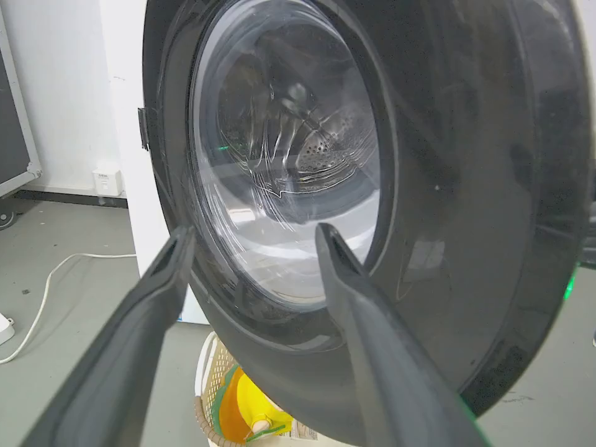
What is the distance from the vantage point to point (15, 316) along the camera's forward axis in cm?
65.6

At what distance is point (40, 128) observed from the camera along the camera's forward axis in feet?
3.196

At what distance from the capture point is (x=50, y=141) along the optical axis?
3.285 ft

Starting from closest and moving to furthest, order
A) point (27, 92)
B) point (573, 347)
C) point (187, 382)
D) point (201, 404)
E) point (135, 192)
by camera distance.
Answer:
point (201, 404), point (135, 192), point (187, 382), point (573, 347), point (27, 92)

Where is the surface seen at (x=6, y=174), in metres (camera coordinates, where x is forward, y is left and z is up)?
(0.883, 0.974, 0.165)

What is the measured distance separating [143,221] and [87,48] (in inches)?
29.01

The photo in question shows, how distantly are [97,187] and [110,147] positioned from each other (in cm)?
17.8

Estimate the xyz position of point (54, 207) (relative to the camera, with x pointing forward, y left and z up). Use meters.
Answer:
(1.101, 0.980, 0.062)

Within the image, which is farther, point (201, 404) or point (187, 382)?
point (187, 382)

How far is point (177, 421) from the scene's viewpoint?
1.713 ft

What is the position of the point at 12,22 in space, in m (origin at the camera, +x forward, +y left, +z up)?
(0.798, 0.891, 0.636)

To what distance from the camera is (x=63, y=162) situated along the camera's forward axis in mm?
1042

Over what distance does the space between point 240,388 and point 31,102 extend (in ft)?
3.845

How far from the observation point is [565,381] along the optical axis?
0.708m

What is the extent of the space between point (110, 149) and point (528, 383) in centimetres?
136.3

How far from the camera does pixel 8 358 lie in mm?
563

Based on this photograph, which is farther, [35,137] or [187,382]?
[35,137]

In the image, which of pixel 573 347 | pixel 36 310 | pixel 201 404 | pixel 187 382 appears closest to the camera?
pixel 201 404

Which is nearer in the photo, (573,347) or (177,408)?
(177,408)

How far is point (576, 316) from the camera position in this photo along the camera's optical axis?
898 mm

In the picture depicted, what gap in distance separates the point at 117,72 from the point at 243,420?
563 millimetres

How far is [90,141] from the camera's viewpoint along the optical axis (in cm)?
100.6

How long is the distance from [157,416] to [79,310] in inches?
14.44
